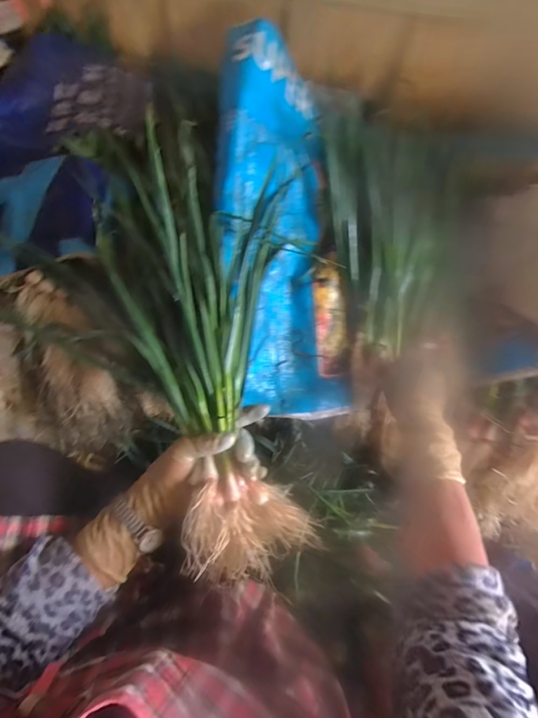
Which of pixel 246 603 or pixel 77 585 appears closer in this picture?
pixel 77 585

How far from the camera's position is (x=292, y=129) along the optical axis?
1.792ft

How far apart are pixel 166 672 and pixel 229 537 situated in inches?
4.53

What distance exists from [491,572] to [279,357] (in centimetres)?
31.4

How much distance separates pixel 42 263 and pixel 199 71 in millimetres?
502

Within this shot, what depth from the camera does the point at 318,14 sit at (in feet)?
1.92

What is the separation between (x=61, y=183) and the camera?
1.672 feet

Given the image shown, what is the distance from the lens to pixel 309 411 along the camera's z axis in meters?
0.50

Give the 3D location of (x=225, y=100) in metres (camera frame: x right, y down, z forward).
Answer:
(-0.062, -0.365, 0.508)

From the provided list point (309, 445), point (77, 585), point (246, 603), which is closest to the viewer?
point (77, 585)

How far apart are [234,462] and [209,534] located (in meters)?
0.07

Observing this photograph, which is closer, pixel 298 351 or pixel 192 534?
pixel 192 534

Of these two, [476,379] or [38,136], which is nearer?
[476,379]

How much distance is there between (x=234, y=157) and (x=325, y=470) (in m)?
0.46

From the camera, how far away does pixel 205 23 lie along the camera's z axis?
2.114 ft

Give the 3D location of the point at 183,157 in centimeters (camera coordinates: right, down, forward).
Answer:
(-10.0, -23.6, 41.9)

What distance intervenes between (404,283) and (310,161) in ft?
0.79

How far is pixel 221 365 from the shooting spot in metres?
0.37

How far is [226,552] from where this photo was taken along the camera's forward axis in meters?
0.33

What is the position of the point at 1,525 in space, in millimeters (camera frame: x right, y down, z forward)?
(-256, 160, 331)

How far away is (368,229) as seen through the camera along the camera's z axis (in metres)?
0.50

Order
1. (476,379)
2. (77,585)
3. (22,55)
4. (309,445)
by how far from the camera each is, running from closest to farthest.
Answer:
1. (77,585)
2. (476,379)
3. (309,445)
4. (22,55)

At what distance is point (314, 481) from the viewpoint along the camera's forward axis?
52.9 cm
